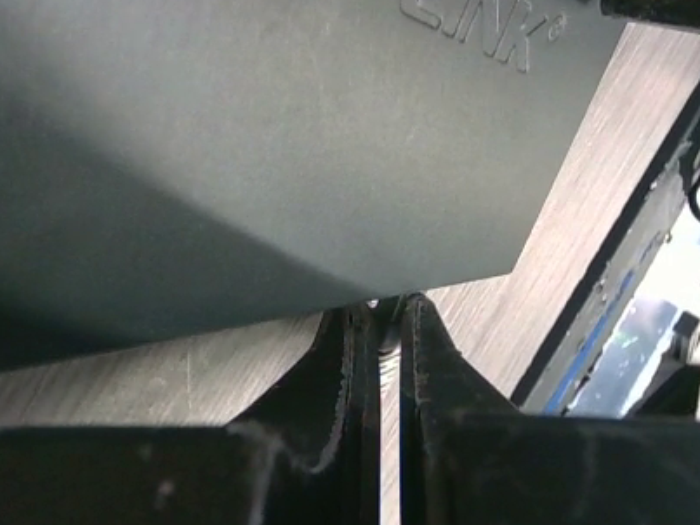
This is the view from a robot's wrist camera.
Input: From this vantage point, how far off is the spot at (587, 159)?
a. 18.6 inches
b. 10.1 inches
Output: b
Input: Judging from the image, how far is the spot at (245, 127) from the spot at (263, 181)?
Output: 0.3 inches
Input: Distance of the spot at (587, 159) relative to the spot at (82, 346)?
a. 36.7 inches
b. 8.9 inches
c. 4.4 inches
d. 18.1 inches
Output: b
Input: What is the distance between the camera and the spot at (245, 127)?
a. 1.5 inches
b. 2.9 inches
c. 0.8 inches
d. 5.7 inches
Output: b
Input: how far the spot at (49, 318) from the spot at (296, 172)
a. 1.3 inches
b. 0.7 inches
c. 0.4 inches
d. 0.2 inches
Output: a
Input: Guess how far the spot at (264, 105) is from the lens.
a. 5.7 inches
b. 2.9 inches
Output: b
